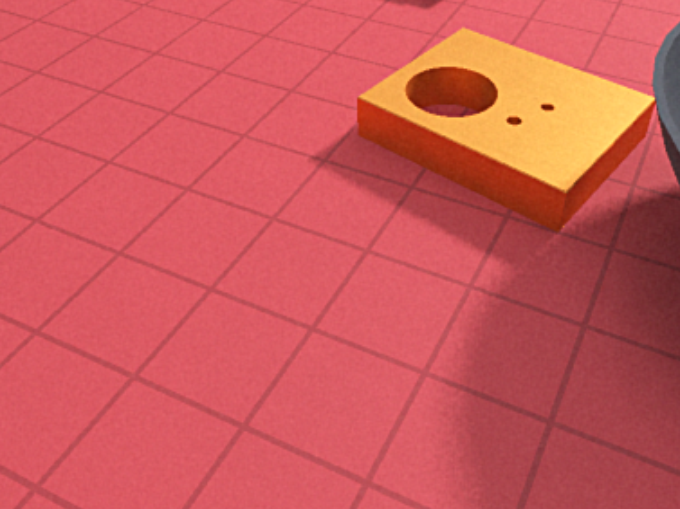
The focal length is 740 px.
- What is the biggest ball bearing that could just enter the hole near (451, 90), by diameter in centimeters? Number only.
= 3.7
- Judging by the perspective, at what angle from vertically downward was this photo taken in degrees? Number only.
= 45
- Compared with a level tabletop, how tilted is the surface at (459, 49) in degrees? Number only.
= 0
